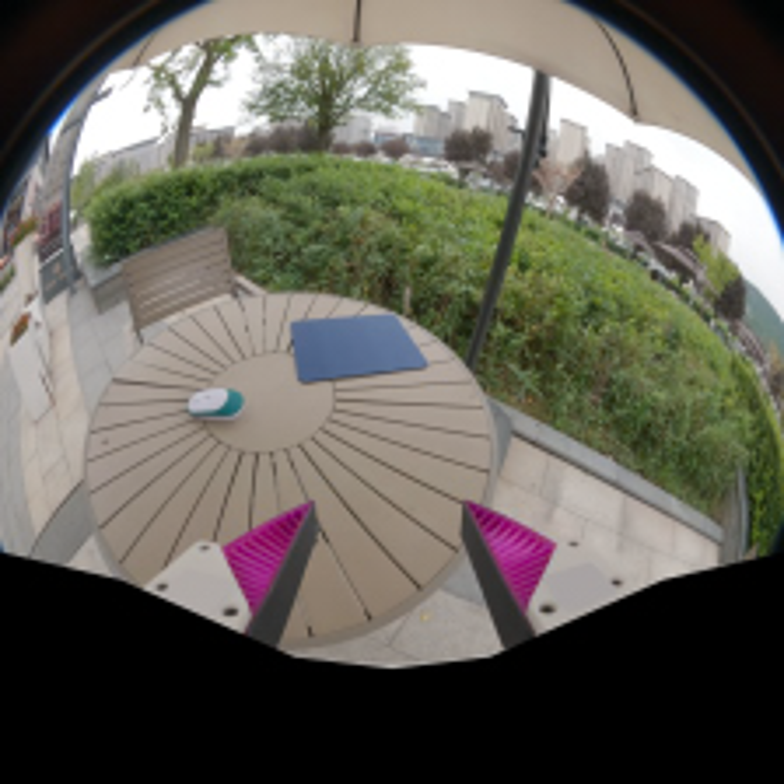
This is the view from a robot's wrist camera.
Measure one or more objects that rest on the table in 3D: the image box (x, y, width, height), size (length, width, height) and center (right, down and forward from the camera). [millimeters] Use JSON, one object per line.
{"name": "white and teal computer mouse", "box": [189, 388, 56, 32], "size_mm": [93, 45, 28], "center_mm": [-281, 23, 431]}

